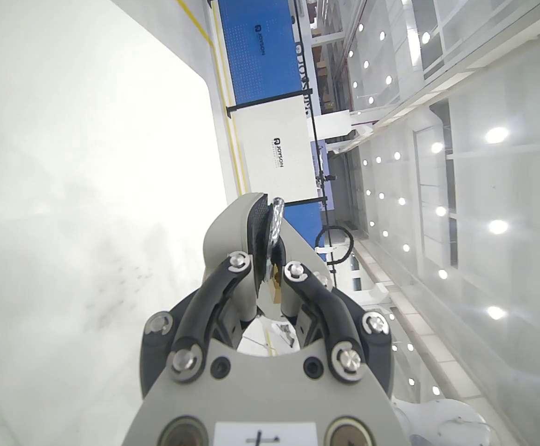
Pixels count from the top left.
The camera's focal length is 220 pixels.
I want the one farther from the camera, the surface at (412, 188) or the surface at (348, 98).
=> the surface at (348, 98)
From the viewpoint of this shot, is the surface at (172, 356) under 0.04 metres away? (yes/no)
=> no
Estimate the camera's range to the surface at (487, 281). Give it in metres.
=> around 2.94 metres
Please give distance of the surface at (487, 281) from the surface at (412, 188). Give it in metres.
=> around 2.13 metres
Along the camera's viewing axis, how much farther is the surface at (387, 98) than the surface at (82, 303)? Give it in metres.
=> around 4.11 metres
2 metres — is the surface at (280, 163) closer than that to the camera? (yes/no)
=> no
